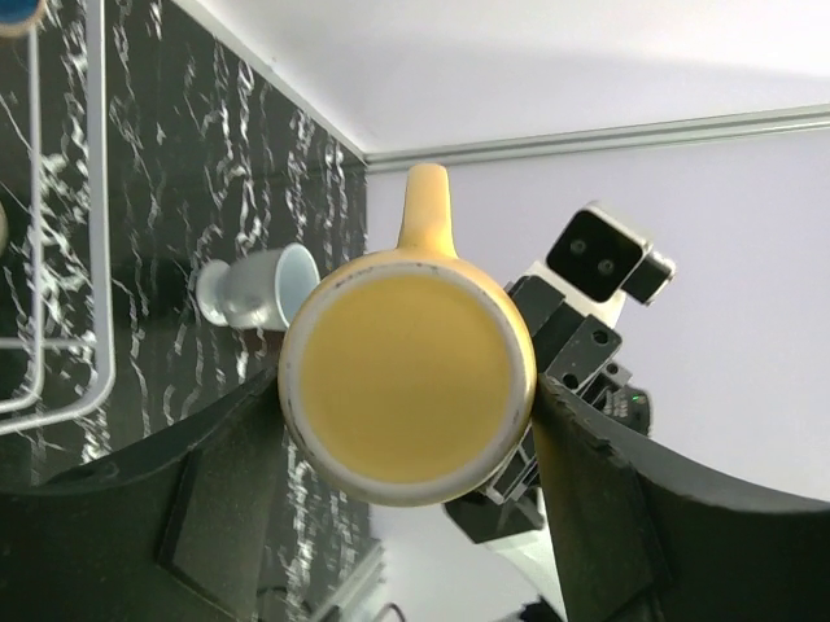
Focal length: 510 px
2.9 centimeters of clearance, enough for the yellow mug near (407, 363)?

No.

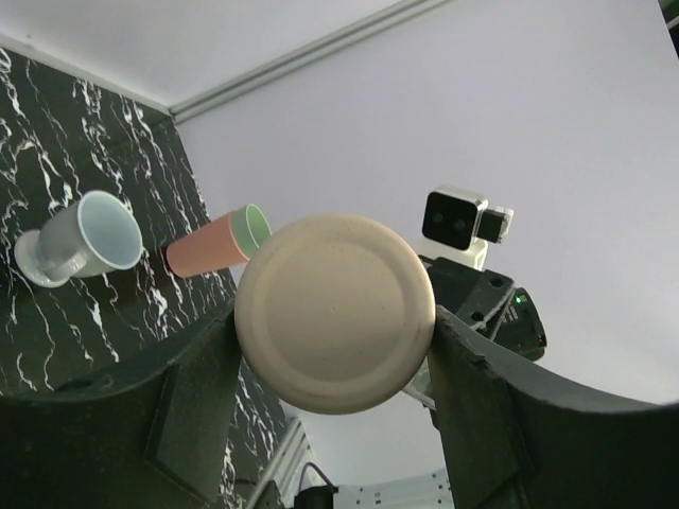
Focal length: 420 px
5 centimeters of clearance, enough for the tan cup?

No.

